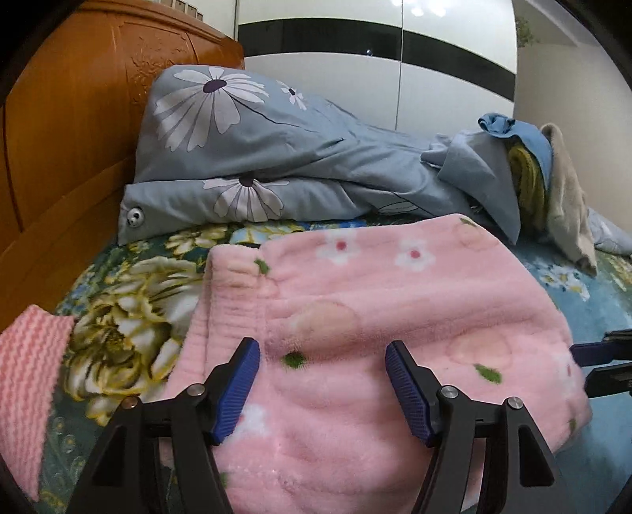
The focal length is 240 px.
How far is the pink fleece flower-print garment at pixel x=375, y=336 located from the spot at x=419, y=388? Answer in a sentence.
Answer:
distance from the pink fleece flower-print garment at pixel x=375, y=336 to the spot at x=419, y=388 is roughly 4.3 cm
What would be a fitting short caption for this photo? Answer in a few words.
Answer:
Robot gripper over bedroom laundry
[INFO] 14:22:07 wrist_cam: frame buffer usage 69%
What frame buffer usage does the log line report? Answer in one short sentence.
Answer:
The log line reports a frame buffer usage of 69%.
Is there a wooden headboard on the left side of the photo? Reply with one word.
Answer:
Yes
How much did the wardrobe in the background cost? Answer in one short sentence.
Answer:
I can't tell the wardrobe's price from a photo.
